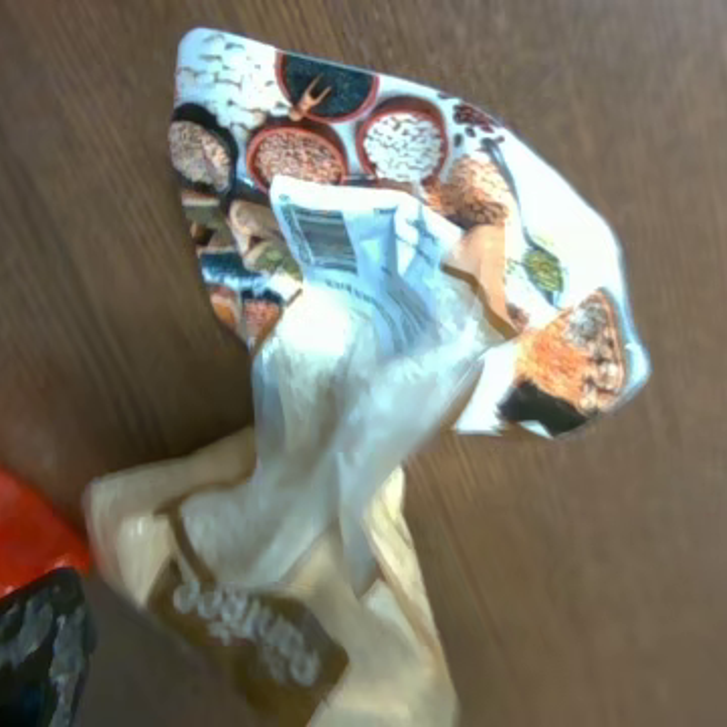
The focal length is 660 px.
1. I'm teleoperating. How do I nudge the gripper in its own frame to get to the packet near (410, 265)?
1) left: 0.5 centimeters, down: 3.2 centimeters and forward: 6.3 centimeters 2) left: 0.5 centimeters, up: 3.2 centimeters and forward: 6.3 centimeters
2
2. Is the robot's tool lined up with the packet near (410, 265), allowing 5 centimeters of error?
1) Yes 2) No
1
